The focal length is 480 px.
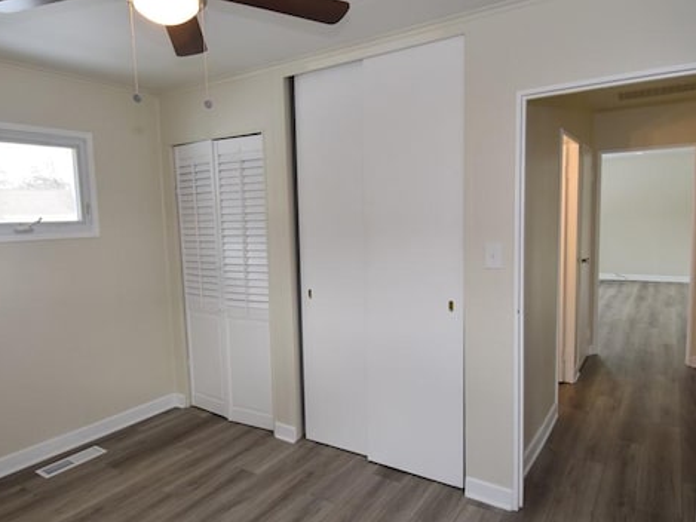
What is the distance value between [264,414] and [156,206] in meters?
1.79

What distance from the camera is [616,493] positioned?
2.62m

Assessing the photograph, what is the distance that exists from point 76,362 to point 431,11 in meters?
3.03

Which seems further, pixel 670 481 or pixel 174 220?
pixel 174 220

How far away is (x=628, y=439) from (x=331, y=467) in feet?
6.36

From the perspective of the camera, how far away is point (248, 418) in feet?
11.4

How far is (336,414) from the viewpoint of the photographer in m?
3.13

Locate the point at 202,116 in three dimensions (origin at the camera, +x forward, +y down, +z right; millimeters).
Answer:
(3396, -1037, -1048)

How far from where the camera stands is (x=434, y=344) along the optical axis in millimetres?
2667

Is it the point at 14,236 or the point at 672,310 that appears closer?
the point at 14,236

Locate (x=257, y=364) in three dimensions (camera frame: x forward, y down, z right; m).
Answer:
(3.40, 0.74, -0.66)

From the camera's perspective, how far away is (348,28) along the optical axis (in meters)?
2.49

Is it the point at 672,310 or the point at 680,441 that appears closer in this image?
the point at 680,441

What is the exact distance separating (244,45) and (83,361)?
7.60ft

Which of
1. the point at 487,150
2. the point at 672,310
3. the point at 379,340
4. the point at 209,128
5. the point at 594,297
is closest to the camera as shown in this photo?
the point at 487,150

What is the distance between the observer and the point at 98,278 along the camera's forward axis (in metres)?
3.25

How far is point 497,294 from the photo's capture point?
8.02 feet

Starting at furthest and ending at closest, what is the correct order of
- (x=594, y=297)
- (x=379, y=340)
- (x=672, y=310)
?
1. (x=672, y=310)
2. (x=594, y=297)
3. (x=379, y=340)

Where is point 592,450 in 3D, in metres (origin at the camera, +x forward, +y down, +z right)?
(3.09, 1.19, 1.52)

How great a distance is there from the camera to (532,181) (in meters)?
2.76

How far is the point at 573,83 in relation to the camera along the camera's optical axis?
2188mm

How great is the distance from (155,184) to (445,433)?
8.98ft

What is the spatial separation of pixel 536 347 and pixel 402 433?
990 millimetres
